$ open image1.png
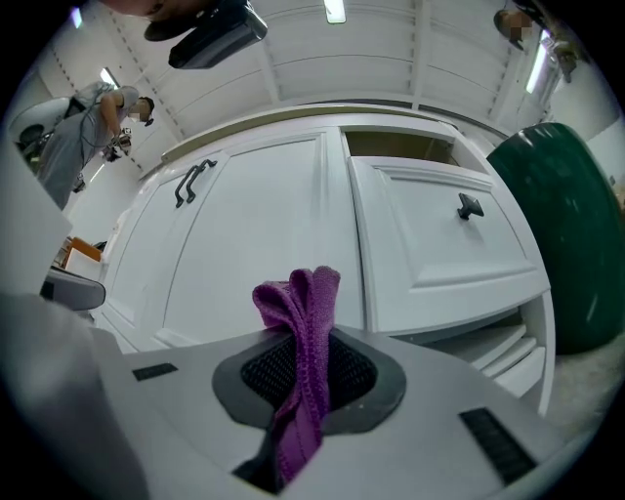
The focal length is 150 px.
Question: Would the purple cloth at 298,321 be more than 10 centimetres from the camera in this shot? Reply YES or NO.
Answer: NO

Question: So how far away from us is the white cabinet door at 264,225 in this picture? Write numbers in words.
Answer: Seventeen centimetres

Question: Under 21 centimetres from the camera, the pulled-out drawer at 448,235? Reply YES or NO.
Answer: YES

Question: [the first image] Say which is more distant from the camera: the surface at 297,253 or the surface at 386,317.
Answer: The surface at 297,253

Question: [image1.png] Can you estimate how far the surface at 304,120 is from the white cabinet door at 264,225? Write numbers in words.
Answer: Thirty-one centimetres

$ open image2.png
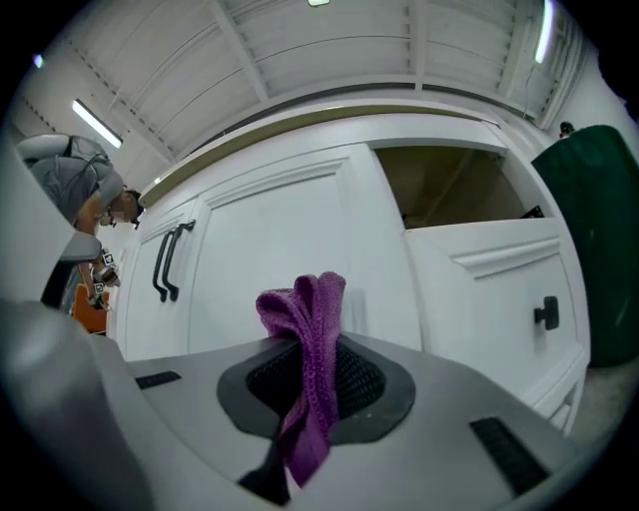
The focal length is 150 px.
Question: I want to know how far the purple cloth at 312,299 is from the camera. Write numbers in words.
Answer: Nine centimetres

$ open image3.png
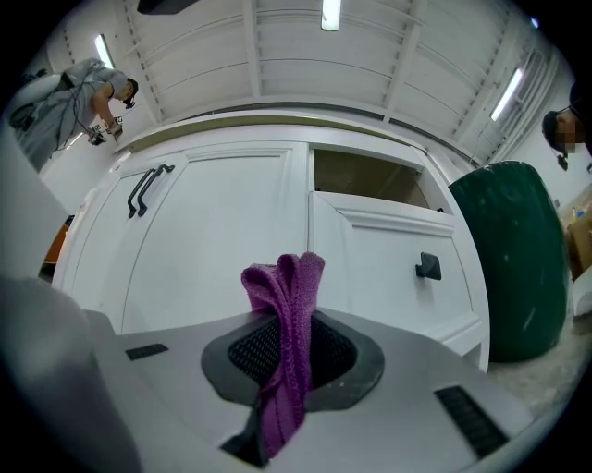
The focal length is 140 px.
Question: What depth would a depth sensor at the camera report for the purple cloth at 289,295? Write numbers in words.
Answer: Nine centimetres

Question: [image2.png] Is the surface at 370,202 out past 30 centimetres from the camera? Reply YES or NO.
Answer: NO

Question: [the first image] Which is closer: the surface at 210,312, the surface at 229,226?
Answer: The surface at 210,312

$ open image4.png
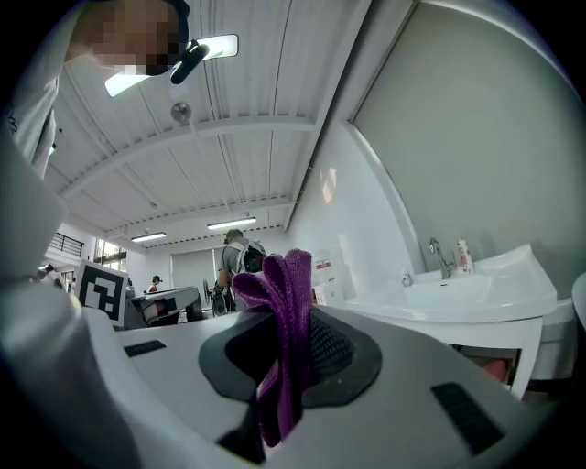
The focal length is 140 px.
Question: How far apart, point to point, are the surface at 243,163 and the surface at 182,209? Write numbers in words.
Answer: One hundred ninety-two centimetres

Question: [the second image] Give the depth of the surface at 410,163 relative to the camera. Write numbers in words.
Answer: Twenty-two centimetres

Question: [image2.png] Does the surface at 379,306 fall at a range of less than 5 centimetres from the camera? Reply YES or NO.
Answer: NO

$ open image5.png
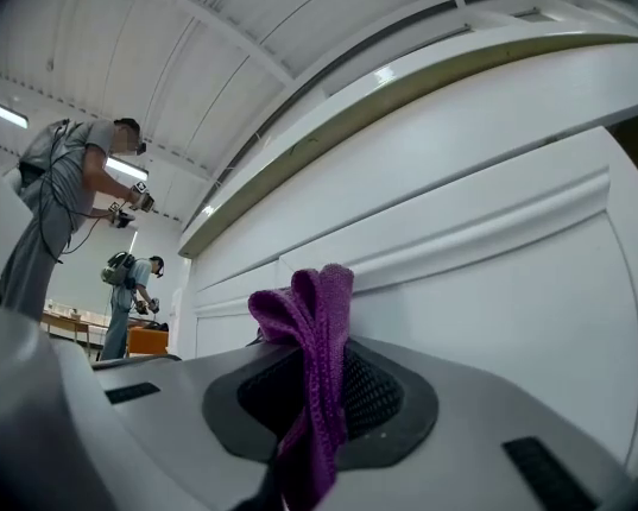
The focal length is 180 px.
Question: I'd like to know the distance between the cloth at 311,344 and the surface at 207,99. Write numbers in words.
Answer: Two hundred sixty-seven centimetres

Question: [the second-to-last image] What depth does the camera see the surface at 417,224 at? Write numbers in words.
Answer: Ninety-two centimetres

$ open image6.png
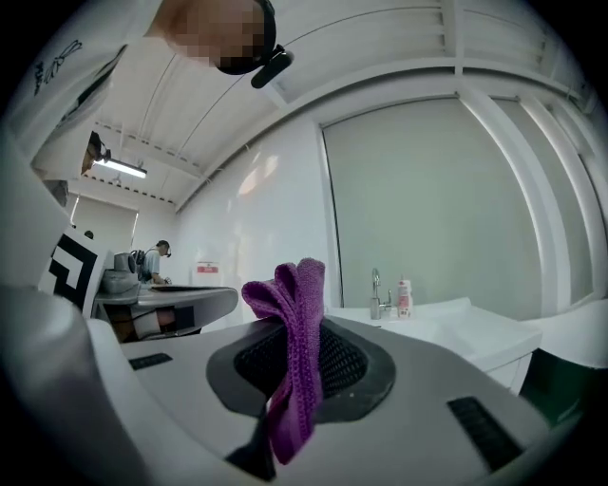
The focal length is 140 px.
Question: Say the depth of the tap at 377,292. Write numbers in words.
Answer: Sixty-five centimetres

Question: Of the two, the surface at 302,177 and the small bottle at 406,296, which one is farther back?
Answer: The surface at 302,177

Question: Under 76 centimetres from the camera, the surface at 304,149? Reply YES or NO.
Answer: NO

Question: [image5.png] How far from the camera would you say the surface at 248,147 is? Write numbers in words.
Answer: Two hundred seven centimetres

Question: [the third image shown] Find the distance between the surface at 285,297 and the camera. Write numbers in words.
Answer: Nine centimetres

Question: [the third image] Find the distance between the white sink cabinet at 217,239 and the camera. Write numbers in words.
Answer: Fifteen centimetres

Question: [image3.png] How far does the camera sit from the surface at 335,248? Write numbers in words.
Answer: Fourteen centimetres

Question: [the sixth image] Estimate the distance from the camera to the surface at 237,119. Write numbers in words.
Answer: One hundred thirty-eight centimetres

